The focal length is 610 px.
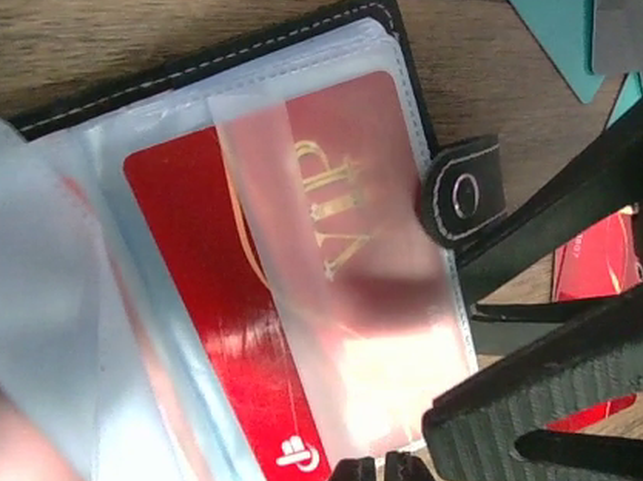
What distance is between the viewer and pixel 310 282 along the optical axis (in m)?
0.124

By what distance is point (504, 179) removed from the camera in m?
0.176

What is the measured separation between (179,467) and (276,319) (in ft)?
0.115

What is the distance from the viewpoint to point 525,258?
13.4 centimetres

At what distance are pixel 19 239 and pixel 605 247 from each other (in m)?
0.177

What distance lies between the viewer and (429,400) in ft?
0.459

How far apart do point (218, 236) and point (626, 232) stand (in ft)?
0.509

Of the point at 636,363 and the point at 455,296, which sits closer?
the point at 636,363

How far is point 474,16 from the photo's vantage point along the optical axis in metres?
0.161

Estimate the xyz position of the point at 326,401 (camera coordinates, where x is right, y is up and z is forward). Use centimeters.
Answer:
(0.1, -3.6, 13.2)

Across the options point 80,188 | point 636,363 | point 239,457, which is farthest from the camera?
point 239,457

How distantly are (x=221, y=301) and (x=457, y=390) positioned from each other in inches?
1.95

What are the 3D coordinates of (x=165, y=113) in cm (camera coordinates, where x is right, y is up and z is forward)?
(-2.8, 2.3, 11.2)

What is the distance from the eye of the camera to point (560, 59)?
0.582 ft

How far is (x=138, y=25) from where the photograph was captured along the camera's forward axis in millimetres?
123

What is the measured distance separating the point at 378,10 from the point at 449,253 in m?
0.058

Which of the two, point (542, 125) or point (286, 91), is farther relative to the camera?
point (542, 125)

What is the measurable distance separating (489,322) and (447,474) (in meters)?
0.046

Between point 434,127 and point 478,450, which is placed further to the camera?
point 434,127

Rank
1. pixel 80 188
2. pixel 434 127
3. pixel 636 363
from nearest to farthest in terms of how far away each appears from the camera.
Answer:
pixel 636 363 < pixel 80 188 < pixel 434 127

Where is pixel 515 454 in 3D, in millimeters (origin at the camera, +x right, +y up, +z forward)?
(33, -36, 98)

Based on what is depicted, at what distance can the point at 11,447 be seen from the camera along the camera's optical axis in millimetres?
106

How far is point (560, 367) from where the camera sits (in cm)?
8.8
